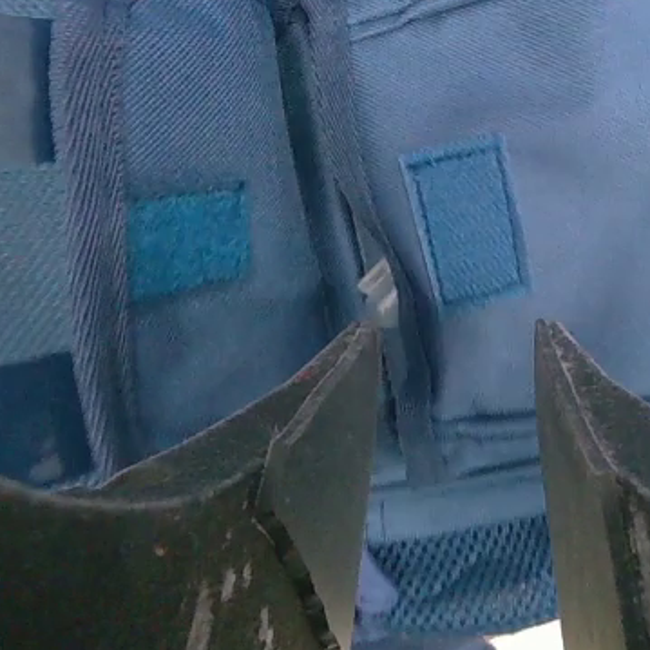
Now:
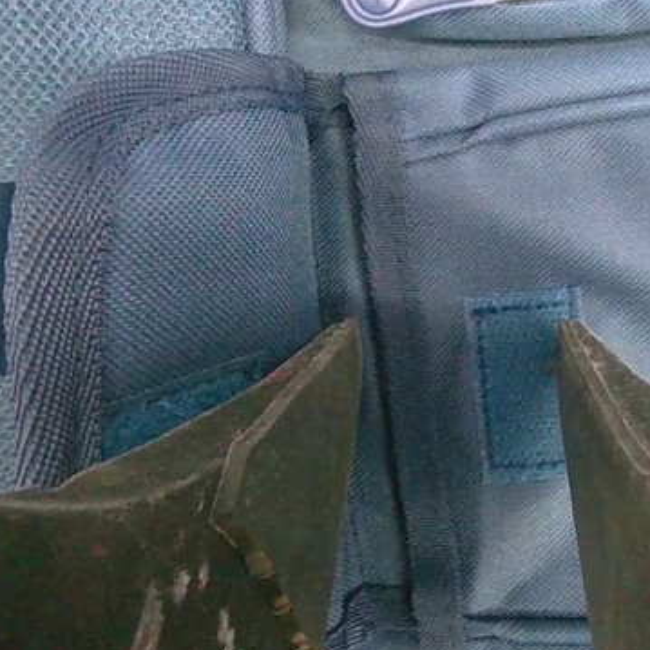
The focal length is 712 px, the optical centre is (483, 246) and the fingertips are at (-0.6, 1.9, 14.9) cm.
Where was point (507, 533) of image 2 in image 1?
[464, 350]
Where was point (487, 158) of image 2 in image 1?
[417, 33]
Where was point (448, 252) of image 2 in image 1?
[391, 114]
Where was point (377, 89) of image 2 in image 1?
out of view
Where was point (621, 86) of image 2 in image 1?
out of view
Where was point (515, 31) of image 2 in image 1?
out of view
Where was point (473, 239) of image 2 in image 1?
[410, 102]
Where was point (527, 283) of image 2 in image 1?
[457, 134]
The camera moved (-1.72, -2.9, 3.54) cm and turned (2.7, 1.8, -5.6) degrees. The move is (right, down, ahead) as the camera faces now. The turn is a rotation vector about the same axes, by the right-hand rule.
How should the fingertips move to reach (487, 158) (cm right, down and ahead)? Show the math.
In image 1: (417, 33)
Lens distortion: small
With the camera's turn undone = (417, 33) rotated by (-2.7, -1.8, 5.6) degrees = (415, 62)
Parallax in y = 62 - 158 = -96 px
Pixels from centre = 62 - 246 = -184 px
Depth = (focal length * move down - pixels from centre * move ahead) / parallax = (712 * (-2.9) - (-184) * 3.54) / (-96) = (-2064.8 - (-651.36)) / (-96) = -1413.44 / (-96) = 14.7 cm
Right of the camera = (x - centre x) * depth / focal length = (487 - 483) * 14.7 / 712 = 0.1 cm
Down from the camera = (y - centre y) * depth / focal length = (158 - 246) * 14.7 / 712 = -1.8 cm
Offset = (right, down, depth) - fingertips = (0.1, -1.8, 14.7) - (-0.6, 1.9, 14.9) = (0.7, -3.7, -0.2) cm
If I closed now, would that point be between the fingertips? no
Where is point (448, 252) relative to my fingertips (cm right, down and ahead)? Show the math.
In image 1: (391, 114)
Lens distortion: small
With the camera's turn undone = (391, 114) rotated by (-2.7, -1.8, 5.6) degrees = (381, 139)
Parallax in y = 139 - 252 = -113 px
Pixels from centre = 139 - 246 = -107 px
Depth = (focal length * move down - pixels from centre * move ahead) / parallax = (712 * (-2.9) - (-107) * 3.54) / (-113) = (-2064.8 - (-378.78)) / (-113) = -1686.02 / (-113) = 14.9 cm
Right of the camera = (x - centre x) * depth / focal length = (448 - 483) * 14.9 / 712 = -0.7 cm
Down from the camera = (y - centre y) * depth / focal length = (252 - 246) * 14.9 / 712 = 0.1 cm
Offset = (right, down, depth) - fingertips = (-0.7, 0.1, 14.9) - (-0.6, 1.9, 14.9) = (-0.1, -1.8, 0.0) cm
If I closed now, would that point be between the fingertips? maybe
